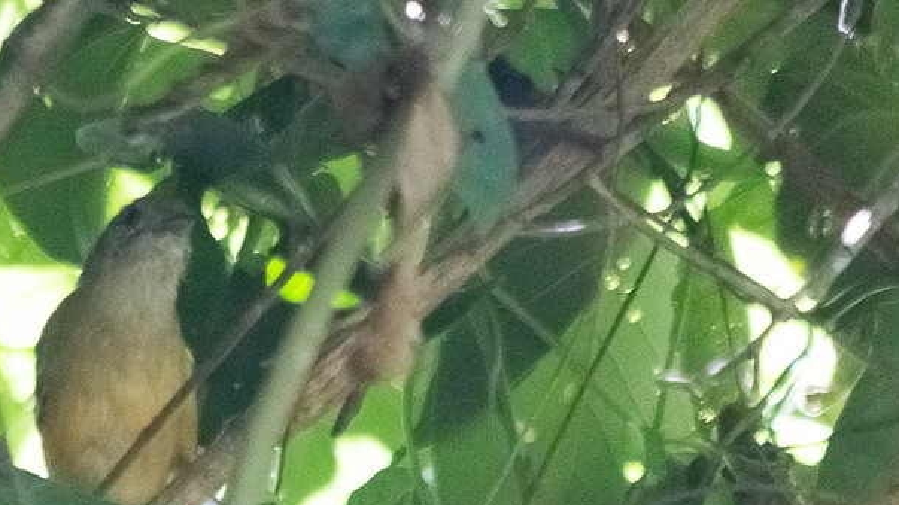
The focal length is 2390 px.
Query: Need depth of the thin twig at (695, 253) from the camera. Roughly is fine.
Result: 29 in
